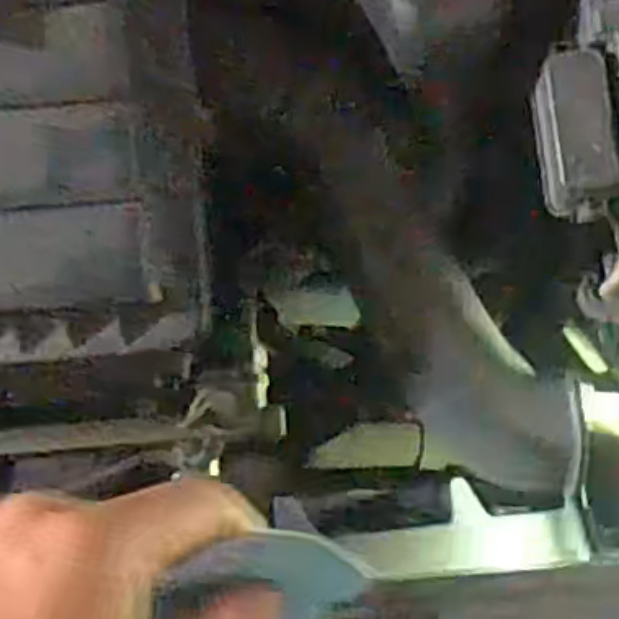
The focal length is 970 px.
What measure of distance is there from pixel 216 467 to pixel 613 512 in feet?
0.893

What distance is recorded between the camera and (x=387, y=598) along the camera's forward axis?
0.413 metres

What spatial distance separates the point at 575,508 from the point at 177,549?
409 mm

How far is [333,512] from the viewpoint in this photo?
0.555 m

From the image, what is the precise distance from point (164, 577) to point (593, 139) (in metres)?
0.274

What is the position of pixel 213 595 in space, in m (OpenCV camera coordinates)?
(-0.028, 0.084, 0.279)

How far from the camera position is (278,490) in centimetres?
54.2

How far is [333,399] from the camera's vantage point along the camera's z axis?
0.550m

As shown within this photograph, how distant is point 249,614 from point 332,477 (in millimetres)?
262

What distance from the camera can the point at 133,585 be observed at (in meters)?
0.256

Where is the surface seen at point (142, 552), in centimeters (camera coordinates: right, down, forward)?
(-4.5, 6.6, 26.0)

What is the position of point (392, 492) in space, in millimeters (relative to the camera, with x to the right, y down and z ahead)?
(49, 108, 559)

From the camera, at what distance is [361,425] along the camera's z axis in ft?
1.812

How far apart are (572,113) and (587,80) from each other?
15mm

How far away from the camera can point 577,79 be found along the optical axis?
1.408ft

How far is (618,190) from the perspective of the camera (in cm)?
42.5

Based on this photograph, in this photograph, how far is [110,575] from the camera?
0.252 m

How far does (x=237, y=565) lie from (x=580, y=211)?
23.9cm
